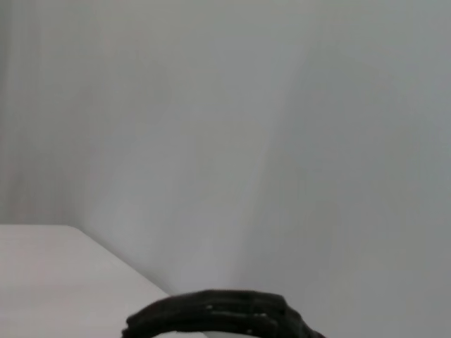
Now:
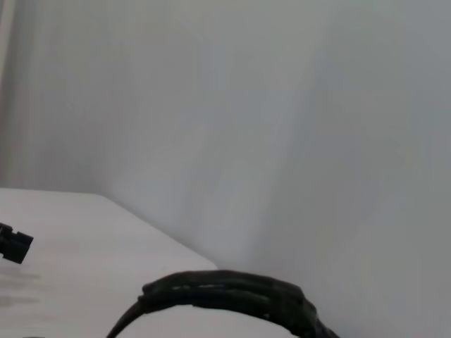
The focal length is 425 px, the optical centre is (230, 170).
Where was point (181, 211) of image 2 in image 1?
[154, 247]
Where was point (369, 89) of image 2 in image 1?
[348, 124]
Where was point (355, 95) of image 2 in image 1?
[333, 129]
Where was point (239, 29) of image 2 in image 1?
[212, 54]
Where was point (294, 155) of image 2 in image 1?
[270, 191]
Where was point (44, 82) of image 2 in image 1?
[18, 102]
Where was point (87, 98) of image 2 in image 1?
[59, 122]
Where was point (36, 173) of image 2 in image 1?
[10, 198]
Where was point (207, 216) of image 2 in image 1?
[181, 254]
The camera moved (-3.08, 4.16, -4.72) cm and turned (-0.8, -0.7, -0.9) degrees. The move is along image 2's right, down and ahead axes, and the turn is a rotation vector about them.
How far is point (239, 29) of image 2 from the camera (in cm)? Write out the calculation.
Same point in image 1: (212, 54)
Lens distortion: small
Without the rotation = (212, 54) rotated by (0.8, 0.7, 0.9) degrees = (219, 47)
Parallax in x = 219 − 239 = -20 px
Pixels from centre = 219 − 230 = -11 px
Depth = (focal length × move right − pixels from centre × move ahead) / parallax = (425 × (-3.08) − (-11) × (-4.72)) / (-20) = (-1309 − 51.92) / (-20) = -1360.92 / (-20) = 68.0 cm
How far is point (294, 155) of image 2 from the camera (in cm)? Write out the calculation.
Same point in image 1: (270, 191)
Lens distortion: small
Without the rotation = (270, 191) rotated by (0.8, 0.7, 0.9) degrees = (275, 186)
Parallax in y = 186 − 155 = 31 px
Pixels from centre = 186 − 170 = 16 px
Depth = (focal length × move down − pixels from centre × move ahead) / parallax = (425 × 4.16 − 16 × (-4.72)) / 31 = (1768 − (-75.52)) / 31 = 1843.52 / 31 = 59.5 cm
